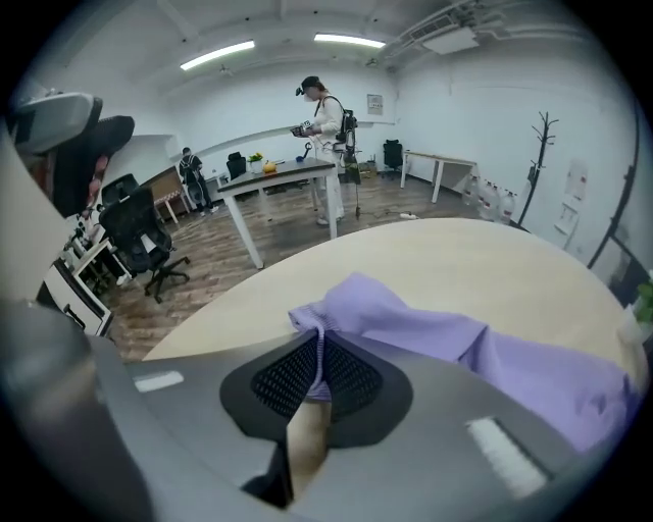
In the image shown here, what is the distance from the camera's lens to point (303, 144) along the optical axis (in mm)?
3347

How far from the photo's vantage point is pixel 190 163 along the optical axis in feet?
7.885

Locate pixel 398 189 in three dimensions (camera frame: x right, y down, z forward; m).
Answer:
(1.501, -1.341, 2.769)

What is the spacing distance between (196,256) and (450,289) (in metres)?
2.319

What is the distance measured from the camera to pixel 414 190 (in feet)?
8.836

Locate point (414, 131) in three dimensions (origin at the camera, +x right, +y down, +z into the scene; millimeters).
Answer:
(2223, -3047, 2812)

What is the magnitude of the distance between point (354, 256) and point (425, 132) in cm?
428.2

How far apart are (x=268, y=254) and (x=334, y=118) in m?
1.473

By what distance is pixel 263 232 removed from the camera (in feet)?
6.227

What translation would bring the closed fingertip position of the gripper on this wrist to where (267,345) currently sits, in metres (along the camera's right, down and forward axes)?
(-0.025, -0.002, -0.028)

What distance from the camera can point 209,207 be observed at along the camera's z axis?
3.010 meters

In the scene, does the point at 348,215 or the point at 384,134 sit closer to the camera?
the point at 348,215

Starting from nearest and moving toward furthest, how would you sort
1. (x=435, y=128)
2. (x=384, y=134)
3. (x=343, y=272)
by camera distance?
(x=343, y=272) < (x=435, y=128) < (x=384, y=134)

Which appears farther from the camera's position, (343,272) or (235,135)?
(235,135)

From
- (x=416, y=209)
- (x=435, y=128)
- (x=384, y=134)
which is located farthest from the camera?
(x=384, y=134)

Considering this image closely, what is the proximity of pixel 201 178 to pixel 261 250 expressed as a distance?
2.850 metres

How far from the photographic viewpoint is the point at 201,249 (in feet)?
5.825

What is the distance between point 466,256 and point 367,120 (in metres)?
4.750

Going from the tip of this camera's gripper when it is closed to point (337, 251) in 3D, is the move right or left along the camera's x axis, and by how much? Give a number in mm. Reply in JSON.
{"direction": "right", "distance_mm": 26}

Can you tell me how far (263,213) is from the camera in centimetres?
245.4

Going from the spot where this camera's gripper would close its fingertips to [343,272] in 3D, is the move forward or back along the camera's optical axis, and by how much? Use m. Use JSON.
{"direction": "forward", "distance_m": 0.070}

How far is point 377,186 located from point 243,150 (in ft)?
10.861

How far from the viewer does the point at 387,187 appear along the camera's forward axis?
2921mm

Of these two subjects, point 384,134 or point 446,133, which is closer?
point 446,133

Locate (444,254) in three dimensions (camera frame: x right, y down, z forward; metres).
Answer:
(0.168, -0.002, 0.183)

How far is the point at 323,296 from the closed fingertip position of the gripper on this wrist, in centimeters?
4.8

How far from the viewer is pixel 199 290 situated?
1.187 metres
